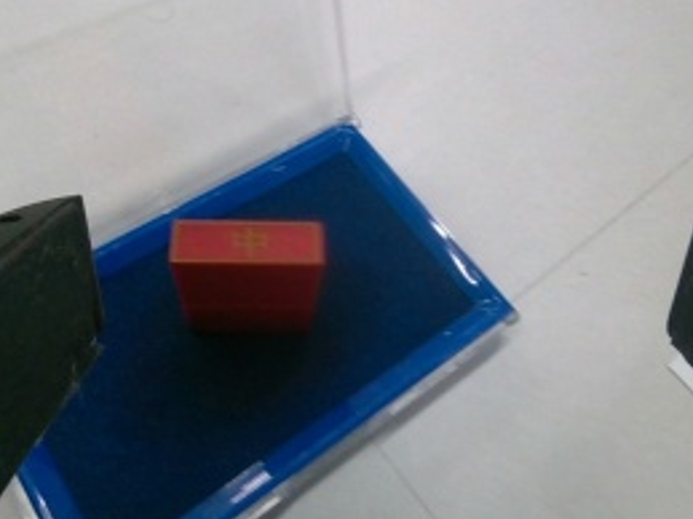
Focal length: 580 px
Operator: What's the actual width across the small red block?
1) 0.8 inches
2) 0.3 inches
3) 0.5 inches
4) 1.3 inches
Robot: 4)
Operator: Checking: how far is the open case at (474, 303) from the small red block at (250, 274)?
1) 1.3 inches
2) 2.9 inches
Robot: 2)
Operator: I'm trying to figure out if the small red block or the open case is closer to the camera. Which?
1) the open case
2) the small red block
Robot: 2)
